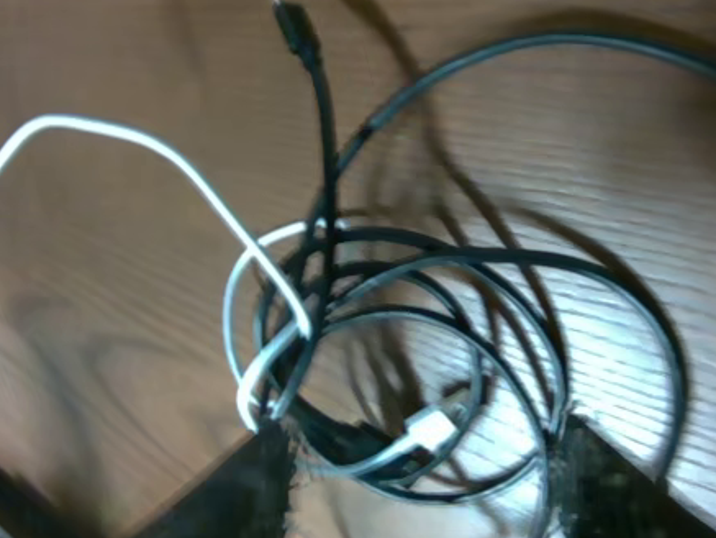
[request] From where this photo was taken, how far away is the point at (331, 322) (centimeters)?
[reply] 20.9 centimeters
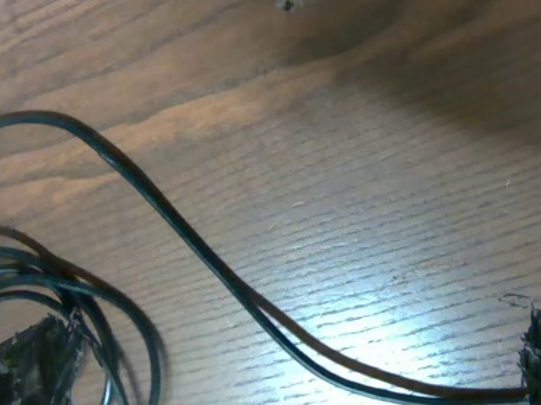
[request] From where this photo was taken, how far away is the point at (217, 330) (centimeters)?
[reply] 21.1 centimeters
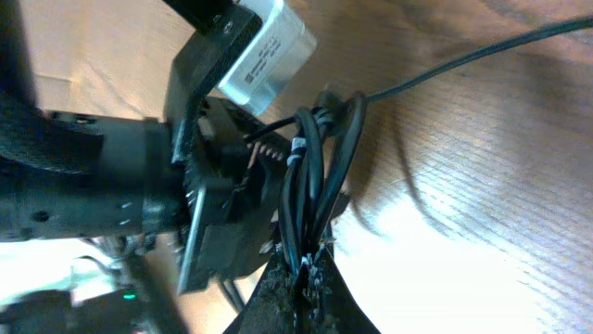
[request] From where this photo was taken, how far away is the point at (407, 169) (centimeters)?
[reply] 17.9 centimeters
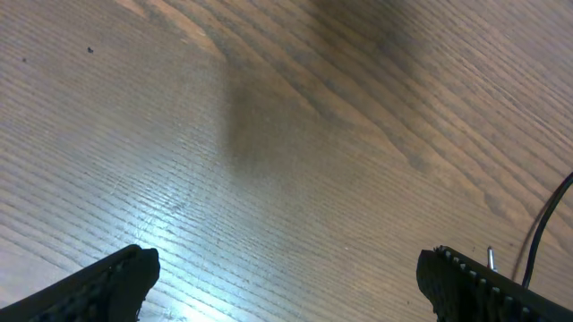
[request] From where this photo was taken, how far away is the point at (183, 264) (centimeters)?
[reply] 21.2 centimeters
